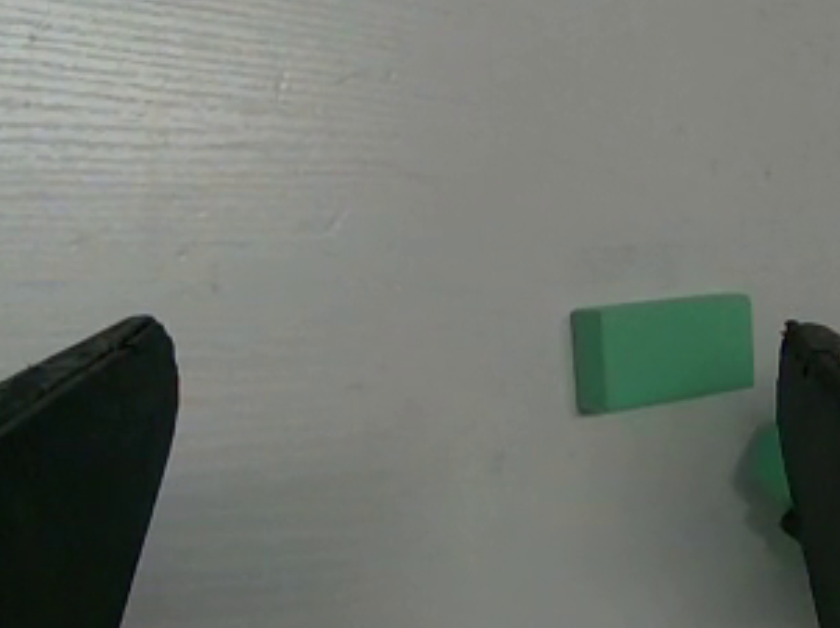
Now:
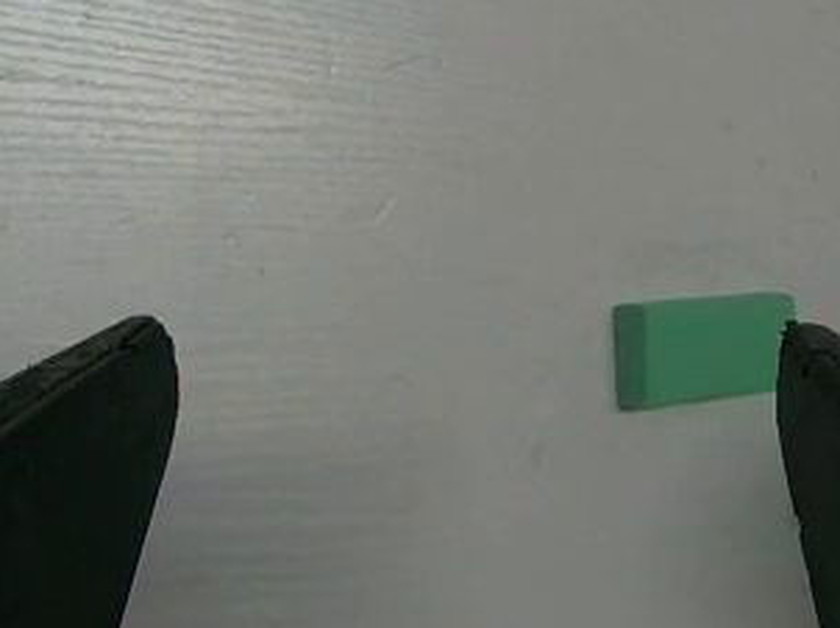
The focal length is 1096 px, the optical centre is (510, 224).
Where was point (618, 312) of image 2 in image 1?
[576, 317]
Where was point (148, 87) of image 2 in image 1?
[96, 107]
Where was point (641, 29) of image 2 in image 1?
[590, 35]
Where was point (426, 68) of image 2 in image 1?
[376, 80]
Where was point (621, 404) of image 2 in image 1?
[581, 408]
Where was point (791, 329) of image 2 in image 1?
on the gripper
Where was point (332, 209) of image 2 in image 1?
[285, 224]
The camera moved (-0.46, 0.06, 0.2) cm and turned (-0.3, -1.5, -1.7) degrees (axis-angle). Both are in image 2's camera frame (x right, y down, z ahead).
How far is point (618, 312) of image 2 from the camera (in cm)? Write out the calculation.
Match in image 1: (576, 317)
Lens distortion: small
With the camera's turn undone = (576, 317) rotated by (0.3, 1.5, 1.7) degrees = (602, 314)
Shift in x = 602 - 618 = -16 px
Pixels from centre = 602 - 510 = 92 px
Depth = (focal length * move right - pixels from centre * move ahead) / shift = (1096 * (-0.46) - 92 * 0.2) / (-16) = (-504.16 - 18.4) / (-16) = -522.56 / (-16) = 32.7 cm
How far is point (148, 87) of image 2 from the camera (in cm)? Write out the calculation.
Match in image 1: (96, 107)
Lens distortion: small
With the camera's turn undone = (96, 107) rotated by (0.3, 1.5, 1.7) degrees = (132, 91)
Shift in x = 132 - 148 = -16 px
Pixels from centre = 132 - 510 = -378 px
Depth = (focal length * move right - pixels from centre * move ahead) / shift = (1096 * (-0.46) - (-378) * 0.2) / (-16) = (-504.16 - (-75.6)) / (-16) = -428.56 / (-16) = 26.8 cm
